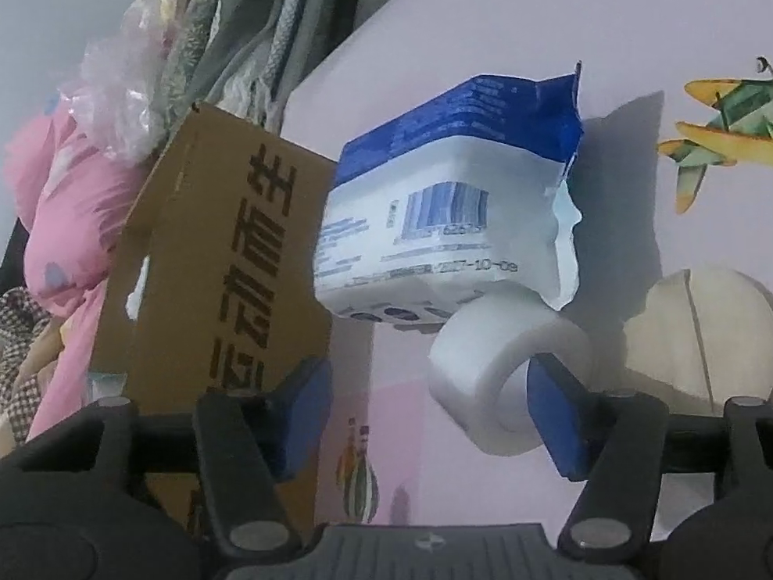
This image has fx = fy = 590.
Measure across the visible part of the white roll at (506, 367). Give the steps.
True span ≈ 4.0 cm
Edge pixels: (458, 426), (553, 311)
Span in the image = sqrt((553 - 458)^2 + (426 - 311)^2) = 149 px
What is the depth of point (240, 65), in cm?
62.1
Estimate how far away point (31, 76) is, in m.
2.226
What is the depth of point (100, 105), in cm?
69.2
